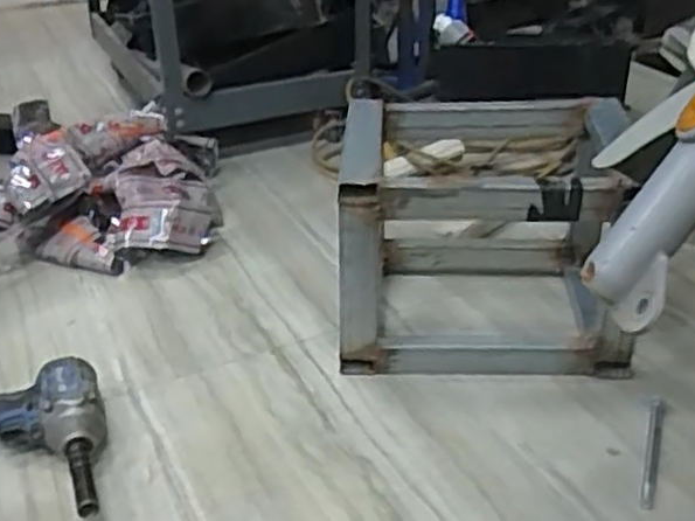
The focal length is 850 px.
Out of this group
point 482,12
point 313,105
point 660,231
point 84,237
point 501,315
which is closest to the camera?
point 660,231

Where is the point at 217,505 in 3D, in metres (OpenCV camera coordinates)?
(-0.117, 0.221, 0.766)

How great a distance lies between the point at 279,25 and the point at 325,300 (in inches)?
22.73

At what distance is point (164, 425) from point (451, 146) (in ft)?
2.129

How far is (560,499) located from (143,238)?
24.86 inches

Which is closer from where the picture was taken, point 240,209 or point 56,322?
point 56,322

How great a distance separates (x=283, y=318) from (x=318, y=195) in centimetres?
34.9

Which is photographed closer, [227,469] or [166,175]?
[227,469]

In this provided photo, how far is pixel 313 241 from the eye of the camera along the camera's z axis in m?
1.220

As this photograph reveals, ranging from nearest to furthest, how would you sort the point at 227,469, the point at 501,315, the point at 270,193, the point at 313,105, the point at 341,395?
the point at 227,469 < the point at 341,395 < the point at 501,315 < the point at 270,193 < the point at 313,105

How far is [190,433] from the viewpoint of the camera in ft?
2.790

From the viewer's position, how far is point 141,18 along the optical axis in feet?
4.766

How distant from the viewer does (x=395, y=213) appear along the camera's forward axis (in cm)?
82.9

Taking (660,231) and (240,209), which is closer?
(660,231)

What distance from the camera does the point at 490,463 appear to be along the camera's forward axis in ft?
2.652

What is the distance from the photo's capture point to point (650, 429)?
0.844 meters

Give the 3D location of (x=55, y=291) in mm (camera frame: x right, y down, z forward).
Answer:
(-384, 41, 1117)

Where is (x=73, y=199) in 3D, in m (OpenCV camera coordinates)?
(-0.381, -0.085, 1.180)

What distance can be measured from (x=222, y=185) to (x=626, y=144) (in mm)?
844

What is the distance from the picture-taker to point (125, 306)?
3.562ft

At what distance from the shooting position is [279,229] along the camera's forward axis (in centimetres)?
126.1

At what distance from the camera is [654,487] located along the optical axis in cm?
78.0

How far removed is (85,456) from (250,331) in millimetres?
272
